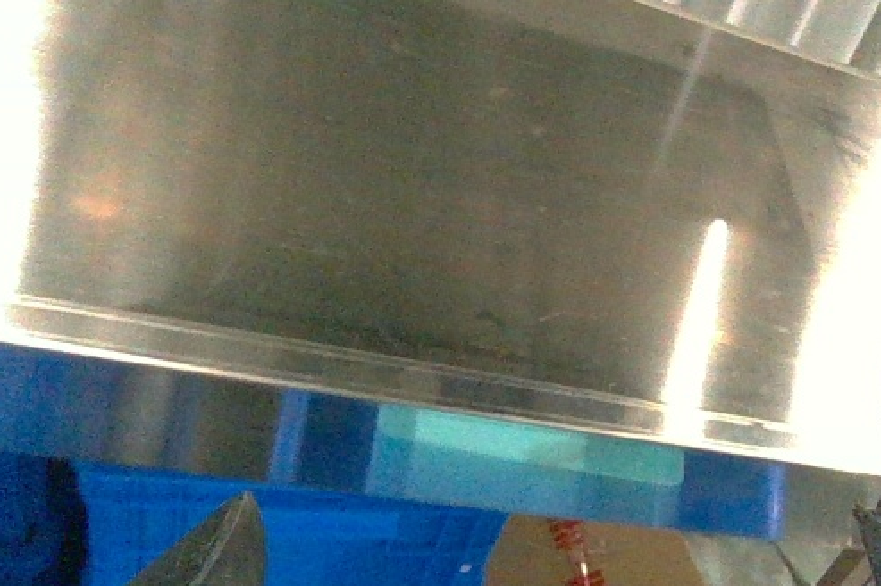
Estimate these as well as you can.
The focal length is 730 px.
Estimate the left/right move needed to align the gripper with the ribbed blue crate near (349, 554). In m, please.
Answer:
0.118 m left, more or less.
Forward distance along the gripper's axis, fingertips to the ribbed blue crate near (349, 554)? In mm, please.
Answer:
The ribbed blue crate near (349, 554) is 299 mm ahead.
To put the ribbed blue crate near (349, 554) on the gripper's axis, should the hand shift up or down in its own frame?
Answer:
To aim directly at the ribbed blue crate near (349, 554), the end effector must shift, in its own frame, down.
